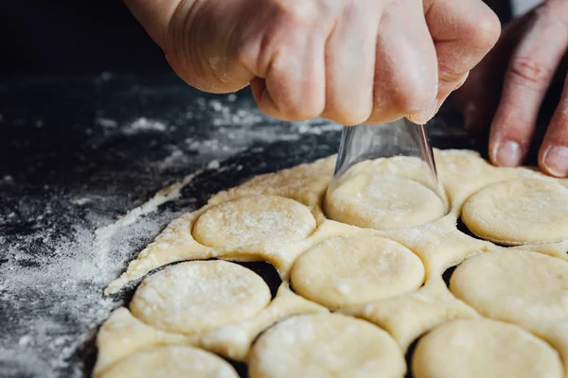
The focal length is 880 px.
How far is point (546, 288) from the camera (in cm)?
40.8
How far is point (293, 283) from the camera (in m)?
0.424
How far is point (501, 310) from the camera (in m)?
0.397
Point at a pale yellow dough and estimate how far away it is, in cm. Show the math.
Pixel: (199, 296)
Edges: (130, 304), (269, 289)
Apparent size = √((269 - 130)² + (304 - 289)²) = 140 px
Real size ≈ 6.5 cm
Distance = focal length · real size / apparent size = 880 · 6.5 / 140 = 40.9 cm
